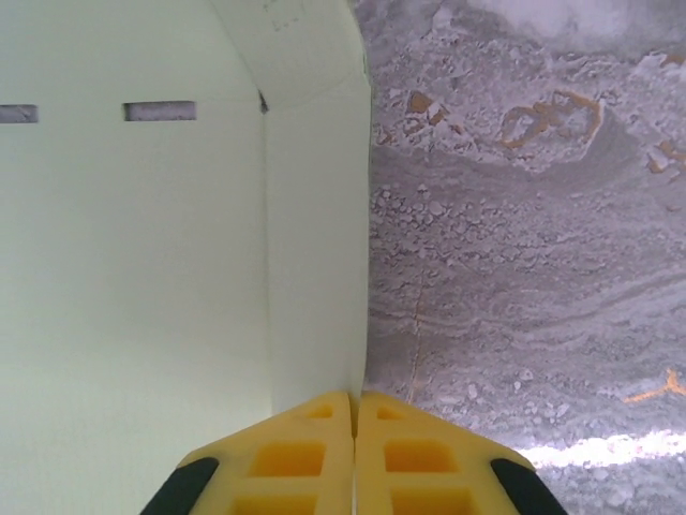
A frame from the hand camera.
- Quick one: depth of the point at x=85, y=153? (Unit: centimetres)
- Somewhere near 11 centimetres.
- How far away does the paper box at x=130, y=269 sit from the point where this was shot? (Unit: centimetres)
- The depth is 11 centimetres.
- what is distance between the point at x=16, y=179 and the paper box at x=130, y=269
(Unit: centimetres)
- Estimated: 4 centimetres.
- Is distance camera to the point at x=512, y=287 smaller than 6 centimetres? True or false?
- False
